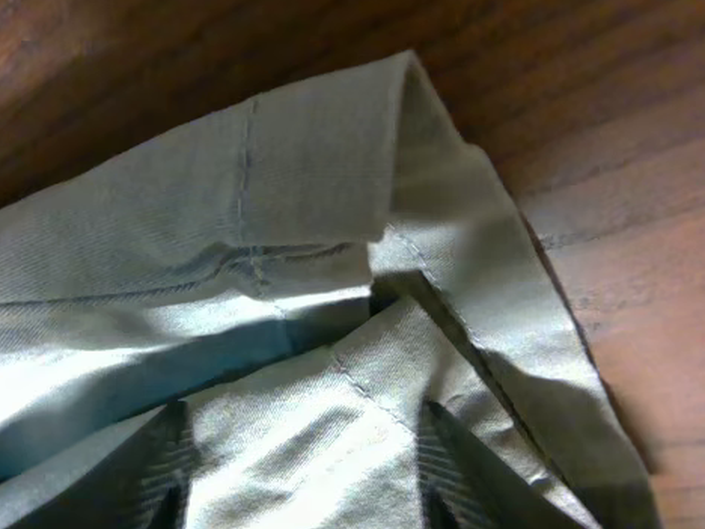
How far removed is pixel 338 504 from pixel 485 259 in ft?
0.240

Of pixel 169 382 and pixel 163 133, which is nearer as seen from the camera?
pixel 163 133

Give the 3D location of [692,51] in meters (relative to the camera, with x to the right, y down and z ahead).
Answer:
(0.042, -0.027, 0.065)

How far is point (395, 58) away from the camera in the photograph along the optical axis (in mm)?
62

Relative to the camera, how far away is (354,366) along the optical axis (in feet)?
0.309

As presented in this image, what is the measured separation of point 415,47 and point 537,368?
0.069 metres

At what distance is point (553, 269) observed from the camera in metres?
0.089

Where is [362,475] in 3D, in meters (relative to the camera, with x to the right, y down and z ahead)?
(0.002, 0.049, 0.113)

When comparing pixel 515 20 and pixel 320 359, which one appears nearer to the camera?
pixel 515 20

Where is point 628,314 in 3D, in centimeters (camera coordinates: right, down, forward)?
(5.0, 0.9, 9.4)

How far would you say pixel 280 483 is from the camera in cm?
11.4

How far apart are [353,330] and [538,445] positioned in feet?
0.187

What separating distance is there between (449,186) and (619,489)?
3.91 inches

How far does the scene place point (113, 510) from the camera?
56 millimetres

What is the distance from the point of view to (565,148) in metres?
0.074

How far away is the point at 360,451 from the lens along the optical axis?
0.356 ft

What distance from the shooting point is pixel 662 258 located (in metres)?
0.086

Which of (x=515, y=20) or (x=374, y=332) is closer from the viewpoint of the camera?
(x=515, y=20)

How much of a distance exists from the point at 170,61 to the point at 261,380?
61mm

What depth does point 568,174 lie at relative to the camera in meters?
0.077
